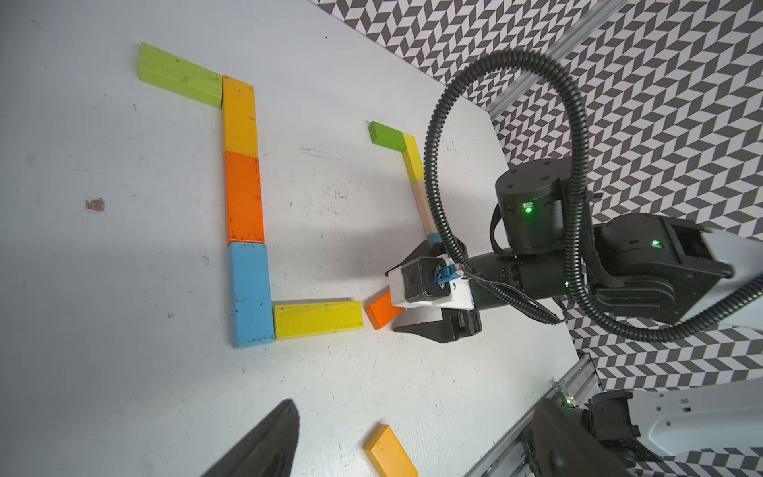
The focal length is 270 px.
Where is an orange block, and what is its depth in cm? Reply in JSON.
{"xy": [242, 164], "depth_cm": 26.4}
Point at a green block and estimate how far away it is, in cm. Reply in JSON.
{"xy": [168, 72], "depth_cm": 24.8}
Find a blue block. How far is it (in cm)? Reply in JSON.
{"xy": [252, 315], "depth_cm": 22.9}
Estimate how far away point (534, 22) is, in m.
0.639
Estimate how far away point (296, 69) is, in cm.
37.1
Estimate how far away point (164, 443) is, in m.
0.182
